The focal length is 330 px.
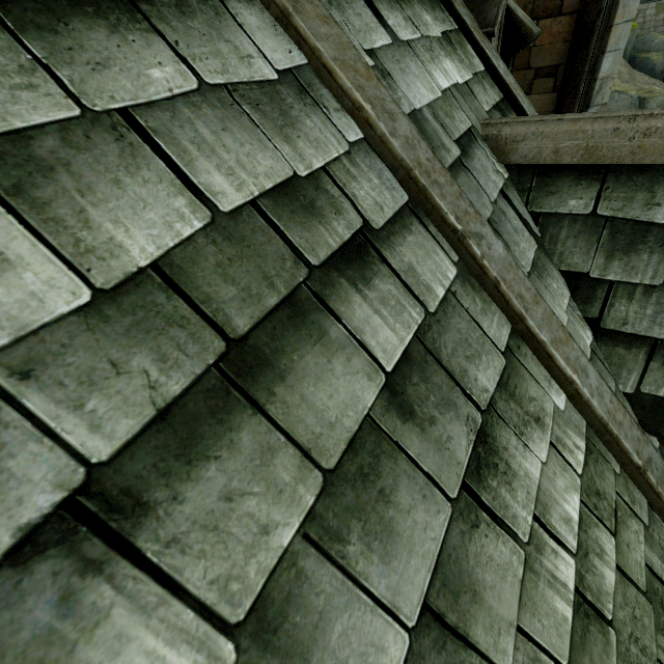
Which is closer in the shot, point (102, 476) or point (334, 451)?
point (102, 476)

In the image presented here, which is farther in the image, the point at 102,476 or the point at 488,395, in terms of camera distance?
the point at 488,395

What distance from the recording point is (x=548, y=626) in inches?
85.9

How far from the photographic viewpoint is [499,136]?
413 centimetres

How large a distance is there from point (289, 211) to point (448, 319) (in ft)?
4.82

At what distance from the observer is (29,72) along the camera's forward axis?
4.78 feet

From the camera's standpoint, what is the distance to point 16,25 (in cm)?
149

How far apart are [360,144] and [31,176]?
2184mm

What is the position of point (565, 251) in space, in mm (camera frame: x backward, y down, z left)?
(-4195, -1016, -2956)

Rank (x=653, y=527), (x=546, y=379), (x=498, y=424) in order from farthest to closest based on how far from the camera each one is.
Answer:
(x=653, y=527), (x=546, y=379), (x=498, y=424)

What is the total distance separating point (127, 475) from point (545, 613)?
8.96 ft

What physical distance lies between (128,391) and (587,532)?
361 cm

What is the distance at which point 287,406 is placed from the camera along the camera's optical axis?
5.41ft

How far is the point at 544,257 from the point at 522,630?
149 inches

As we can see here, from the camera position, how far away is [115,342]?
1.33 metres

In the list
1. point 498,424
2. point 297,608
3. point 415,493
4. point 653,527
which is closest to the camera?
point 297,608

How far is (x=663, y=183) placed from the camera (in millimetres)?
3615

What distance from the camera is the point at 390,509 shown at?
1790 millimetres

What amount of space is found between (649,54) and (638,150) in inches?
1419

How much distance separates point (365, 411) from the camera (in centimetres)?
190

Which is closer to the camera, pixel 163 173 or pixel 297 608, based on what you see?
pixel 297 608

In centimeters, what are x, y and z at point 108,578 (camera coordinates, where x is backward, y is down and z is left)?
(-111, 82, 75)

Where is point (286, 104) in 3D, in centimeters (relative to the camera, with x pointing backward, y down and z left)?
(-235, -161, 32)
